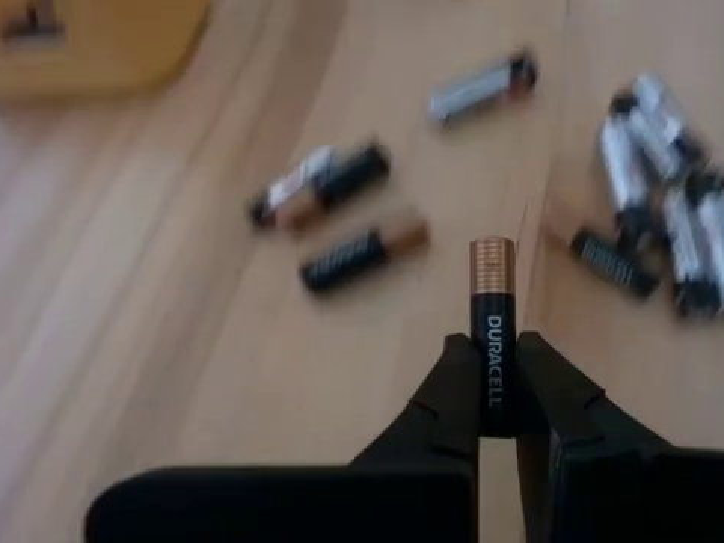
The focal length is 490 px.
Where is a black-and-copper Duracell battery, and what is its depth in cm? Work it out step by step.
Location: (492, 249)
Opposite edges: (492, 237), (494, 436)
Span in pixels = sqrt((494 - 492)**2 + (436 - 237)**2) = 199 px
Actual span ~ 4.1 cm
Distance = focal length * actual span / span in pixels = 490 * 4.1 / 199 = 10.1 cm
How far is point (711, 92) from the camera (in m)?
0.20
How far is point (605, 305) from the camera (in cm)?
16.1
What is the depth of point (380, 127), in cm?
21.5
